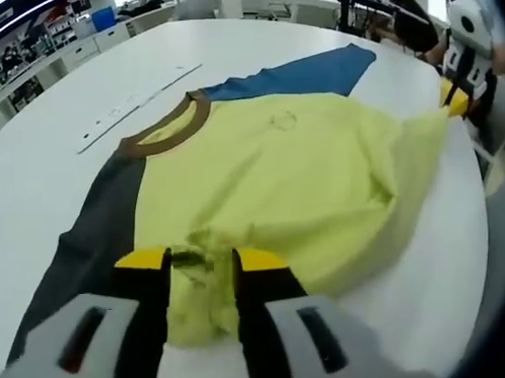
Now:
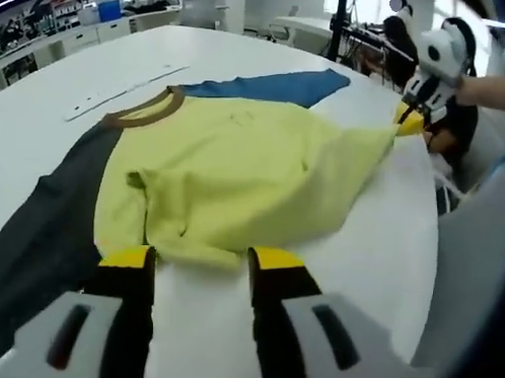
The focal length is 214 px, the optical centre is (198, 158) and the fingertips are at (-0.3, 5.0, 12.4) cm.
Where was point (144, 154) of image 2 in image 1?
[179, 189]
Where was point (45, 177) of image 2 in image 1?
[66, 235]
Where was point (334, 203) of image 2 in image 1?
[407, 213]
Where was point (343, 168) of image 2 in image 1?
[411, 169]
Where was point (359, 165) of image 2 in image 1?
[424, 161]
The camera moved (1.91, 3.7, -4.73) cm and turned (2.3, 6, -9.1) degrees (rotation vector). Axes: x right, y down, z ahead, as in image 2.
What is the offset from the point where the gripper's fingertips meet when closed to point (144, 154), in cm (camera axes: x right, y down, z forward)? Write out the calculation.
Match in image 1: (179, 189)
Lens distortion: small
Corrected for the turn = (179, 189) rotated by (-2.3, -6, 9.1) degrees = (151, 193)
Parallax in y = 193 - 154 = 39 px
Pixels from centre = 193 - 158 = 35 px
Depth = (focal length * move down - pixels from centre * move ahead) / parallax = (214 * 3.7 - 35 * (-4.73)) / 39 = (791.8 - (-165.55)) / 39 = 957.35 / 39 = 24.5 cm
Right of the camera ~ -6.4 cm
Down from the camera ~ -0.5 cm
Offset = (right, down, depth) - fingertips = (-6.4, -0.5, 24.5) - (-0.3, 5.0, 12.4) = (-6.1, -5.5, 12.1) cm
Would the fingertips close on that exact spot? no
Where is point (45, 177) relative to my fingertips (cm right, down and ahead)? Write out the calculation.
Match in image 1: (66, 235)
Lens distortion: too large to triangulate
Depth by eye ~ 20.8 cm
Right of the camera ~ -18.5 cm
Down from the camera ~ 2.3 cm
Offset = (right, down, depth) - fingertips = (-18.5, 2.3, 20.8) - (-0.3, 5.0, 12.4) = (-18.2, -2.7, 8.4) cm
Would the fingertips close on that exact spot? no
